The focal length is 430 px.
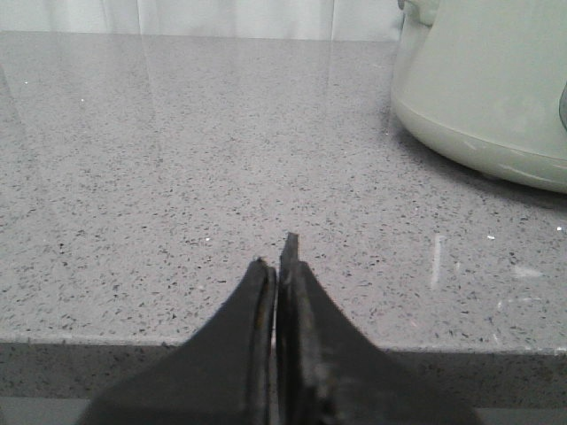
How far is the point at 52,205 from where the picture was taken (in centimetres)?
26.6

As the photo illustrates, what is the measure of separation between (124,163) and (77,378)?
170mm

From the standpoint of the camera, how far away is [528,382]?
18.1 centimetres

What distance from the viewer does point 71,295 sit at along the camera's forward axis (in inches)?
7.87

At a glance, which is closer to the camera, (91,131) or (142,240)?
(142,240)

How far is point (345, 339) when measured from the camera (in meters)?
0.078

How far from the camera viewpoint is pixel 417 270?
220mm

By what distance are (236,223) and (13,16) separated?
2.295 feet

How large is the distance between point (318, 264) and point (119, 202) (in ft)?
0.436

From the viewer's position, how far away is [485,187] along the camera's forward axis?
29.7cm

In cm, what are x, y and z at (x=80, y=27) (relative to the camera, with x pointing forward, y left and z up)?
(72.8, 33.9, 27.6)

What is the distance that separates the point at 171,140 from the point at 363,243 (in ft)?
0.635

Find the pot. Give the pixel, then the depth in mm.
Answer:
[487, 88], 263 mm

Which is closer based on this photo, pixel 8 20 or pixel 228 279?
pixel 228 279

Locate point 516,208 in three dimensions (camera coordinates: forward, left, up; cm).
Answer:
(27.4, -14.5, -1.0)

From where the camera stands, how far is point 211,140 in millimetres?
359

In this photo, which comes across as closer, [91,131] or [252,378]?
[252,378]

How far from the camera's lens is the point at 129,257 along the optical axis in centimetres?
22.5
